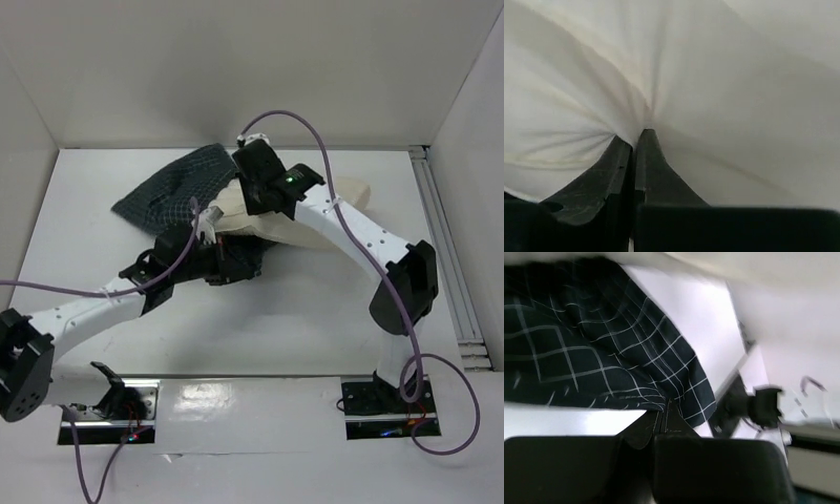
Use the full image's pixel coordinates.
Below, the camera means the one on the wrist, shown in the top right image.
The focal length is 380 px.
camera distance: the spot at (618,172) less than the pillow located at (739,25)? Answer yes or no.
Yes
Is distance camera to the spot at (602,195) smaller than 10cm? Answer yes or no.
Yes
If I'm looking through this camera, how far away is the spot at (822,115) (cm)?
22.0cm
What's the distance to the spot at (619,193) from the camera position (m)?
0.086m
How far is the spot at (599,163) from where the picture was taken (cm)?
10.5cm
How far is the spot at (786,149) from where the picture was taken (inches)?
8.6in
